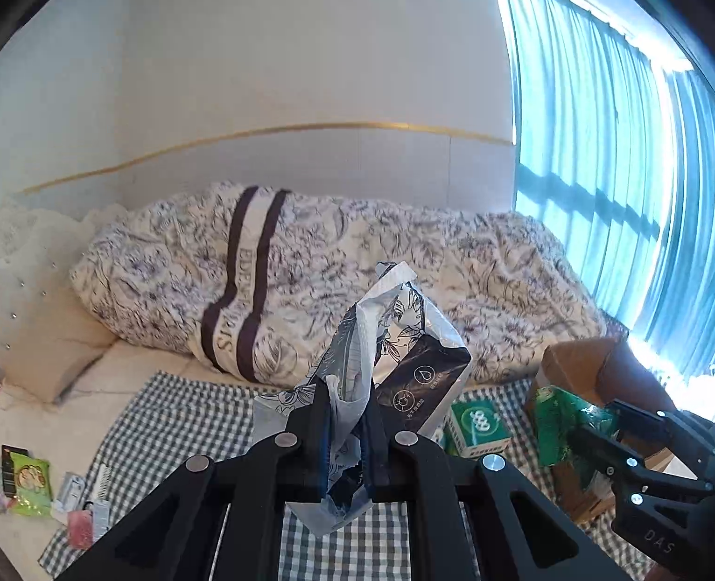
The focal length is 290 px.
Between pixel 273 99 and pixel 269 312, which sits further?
pixel 273 99

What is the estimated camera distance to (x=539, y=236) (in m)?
0.779

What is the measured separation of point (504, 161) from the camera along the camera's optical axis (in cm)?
111.5

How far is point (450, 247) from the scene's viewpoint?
2.455ft

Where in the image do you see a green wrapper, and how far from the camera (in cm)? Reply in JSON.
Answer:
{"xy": [564, 424], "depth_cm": 12.9}

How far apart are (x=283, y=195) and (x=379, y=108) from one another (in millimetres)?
606

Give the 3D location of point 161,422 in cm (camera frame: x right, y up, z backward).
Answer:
(-37.2, -24.6, -41.1)

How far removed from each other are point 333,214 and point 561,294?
0.661 m

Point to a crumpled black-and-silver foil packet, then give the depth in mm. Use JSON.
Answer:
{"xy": [399, 345], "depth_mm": 132}

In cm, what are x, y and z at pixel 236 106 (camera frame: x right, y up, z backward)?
(-53.2, 85.6, -103.3)

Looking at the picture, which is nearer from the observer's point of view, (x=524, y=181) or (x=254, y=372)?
(x=254, y=372)

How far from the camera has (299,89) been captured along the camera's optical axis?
1.014 meters

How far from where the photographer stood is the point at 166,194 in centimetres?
116.6

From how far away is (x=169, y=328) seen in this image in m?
0.536

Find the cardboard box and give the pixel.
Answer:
[587,364]

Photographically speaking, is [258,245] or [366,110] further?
[366,110]

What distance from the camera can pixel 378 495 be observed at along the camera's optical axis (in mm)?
61

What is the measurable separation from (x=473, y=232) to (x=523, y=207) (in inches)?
30.45

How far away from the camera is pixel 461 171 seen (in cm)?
114.8

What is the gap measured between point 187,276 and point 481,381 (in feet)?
2.568

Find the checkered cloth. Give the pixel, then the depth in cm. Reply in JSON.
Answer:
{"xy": [190, 410], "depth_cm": 44.4}
